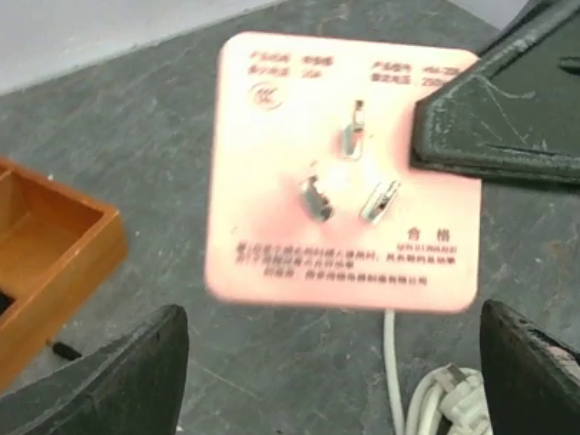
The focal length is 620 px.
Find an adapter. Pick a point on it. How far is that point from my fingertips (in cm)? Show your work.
Where the fingertips would meet: pixel (332, 318), depth ≈ 14.9 cm
Adapter: pixel (341, 228), depth ≈ 13.1 cm
Ahead = object depth - fingertip depth = 13.1 - 14.9 = -1.8 cm
Right of the fingertips ≈ 0.2 cm
Down from the fingertips ≈ -2.1 cm
Total distance = √(ahead² + right² + down²) = √((-1.8)² + 0.2² + (-2.1)²) = 2.8 cm
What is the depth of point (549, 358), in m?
0.105
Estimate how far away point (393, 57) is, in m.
0.138
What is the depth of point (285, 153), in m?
0.132
